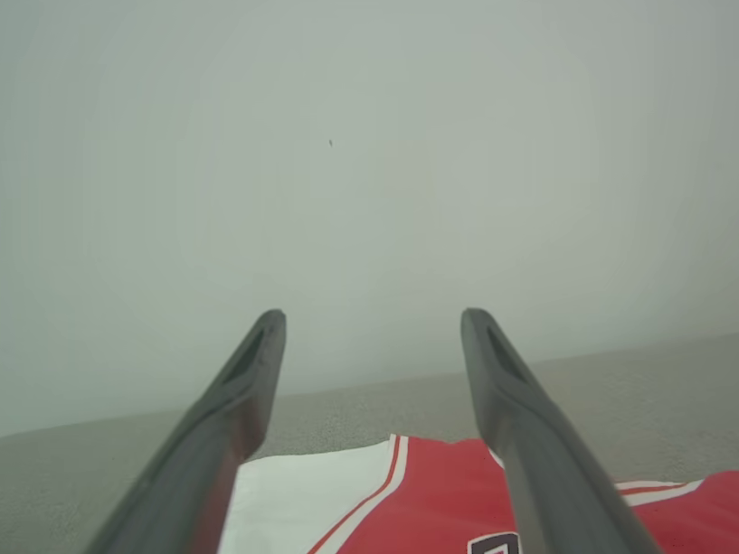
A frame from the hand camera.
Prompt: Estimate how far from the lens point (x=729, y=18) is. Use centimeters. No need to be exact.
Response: Point (x=729, y=18) sits about 57cm away.

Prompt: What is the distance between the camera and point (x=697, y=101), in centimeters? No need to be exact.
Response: Point (x=697, y=101) sits about 59cm away.

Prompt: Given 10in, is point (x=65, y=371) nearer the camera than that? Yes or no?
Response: No.

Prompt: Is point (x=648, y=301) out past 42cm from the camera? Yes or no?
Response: Yes.

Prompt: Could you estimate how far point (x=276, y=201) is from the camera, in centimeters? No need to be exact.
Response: That's 52cm.

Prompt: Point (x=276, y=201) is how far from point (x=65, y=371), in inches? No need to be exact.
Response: Best guess: 13in.

